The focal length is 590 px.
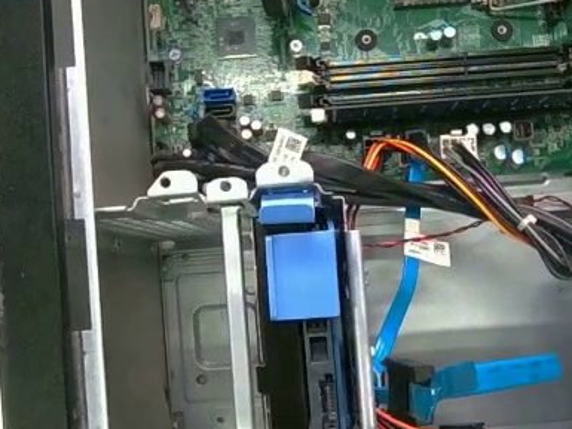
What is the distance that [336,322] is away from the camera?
7.11 inches

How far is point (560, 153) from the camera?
0.31 m

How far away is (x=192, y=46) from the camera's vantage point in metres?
0.33

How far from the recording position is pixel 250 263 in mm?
184

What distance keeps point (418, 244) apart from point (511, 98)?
0.09m

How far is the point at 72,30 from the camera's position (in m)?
0.18

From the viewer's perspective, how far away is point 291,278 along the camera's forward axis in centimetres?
17.7

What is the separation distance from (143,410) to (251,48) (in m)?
0.20

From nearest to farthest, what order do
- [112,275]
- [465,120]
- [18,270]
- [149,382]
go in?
[18,270], [112,275], [149,382], [465,120]

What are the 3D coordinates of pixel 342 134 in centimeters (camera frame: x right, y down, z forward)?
(3.1, -4.3, 31.9)

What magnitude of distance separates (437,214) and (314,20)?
0.13 meters

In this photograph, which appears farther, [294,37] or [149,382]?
[294,37]

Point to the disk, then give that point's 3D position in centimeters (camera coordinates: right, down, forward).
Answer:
[296, 273], at (0.3, 1.8, 17.7)

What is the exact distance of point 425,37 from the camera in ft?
1.06

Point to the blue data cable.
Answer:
(473,374)

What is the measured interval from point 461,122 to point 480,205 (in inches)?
2.73

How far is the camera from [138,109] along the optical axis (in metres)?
0.30

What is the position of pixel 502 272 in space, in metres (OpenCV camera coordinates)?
(0.124, 0.033, 0.328)

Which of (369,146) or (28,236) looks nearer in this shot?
(28,236)
